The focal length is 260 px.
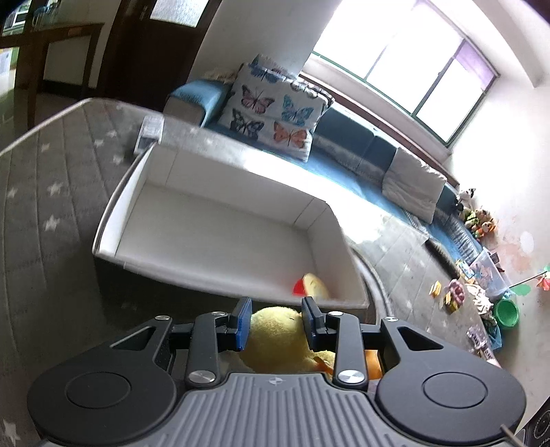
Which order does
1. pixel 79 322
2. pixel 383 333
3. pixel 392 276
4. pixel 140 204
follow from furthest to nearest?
pixel 392 276 > pixel 140 204 > pixel 79 322 > pixel 383 333

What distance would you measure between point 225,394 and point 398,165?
214.0 cm

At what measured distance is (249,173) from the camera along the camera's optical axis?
33.6 cm

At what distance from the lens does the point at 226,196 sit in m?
0.36

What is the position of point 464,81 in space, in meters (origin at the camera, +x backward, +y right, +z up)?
(-1.886, 2.138, 1.833)

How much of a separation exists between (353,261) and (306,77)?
2.05 metres

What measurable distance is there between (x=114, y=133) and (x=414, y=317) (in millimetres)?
658

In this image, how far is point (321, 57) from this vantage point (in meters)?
1.98

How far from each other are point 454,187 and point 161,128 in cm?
289.0

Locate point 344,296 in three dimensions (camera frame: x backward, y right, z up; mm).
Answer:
(-304, 83, -68)

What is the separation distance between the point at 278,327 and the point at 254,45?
1.93 metres

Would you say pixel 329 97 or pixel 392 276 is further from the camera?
pixel 329 97

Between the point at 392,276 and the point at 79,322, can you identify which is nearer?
the point at 79,322

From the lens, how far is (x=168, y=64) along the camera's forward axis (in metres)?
1.52

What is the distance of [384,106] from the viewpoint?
214.7 centimetres

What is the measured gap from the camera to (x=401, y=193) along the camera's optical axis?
73.38 inches

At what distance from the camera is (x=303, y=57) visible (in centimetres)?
149.6

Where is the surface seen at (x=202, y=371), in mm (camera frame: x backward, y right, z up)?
(-63, -21, -36)

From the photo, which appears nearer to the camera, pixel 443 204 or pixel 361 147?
pixel 361 147

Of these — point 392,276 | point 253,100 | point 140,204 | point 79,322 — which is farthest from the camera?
point 253,100

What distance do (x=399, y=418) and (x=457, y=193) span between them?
282.5 centimetres

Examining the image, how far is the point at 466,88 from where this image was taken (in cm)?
193.1

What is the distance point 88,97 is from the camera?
1460 mm
